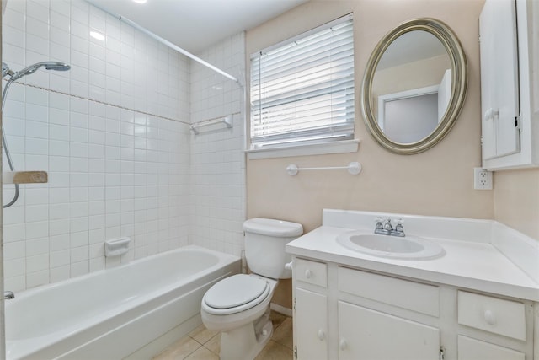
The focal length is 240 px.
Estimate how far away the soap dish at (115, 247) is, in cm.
192.4
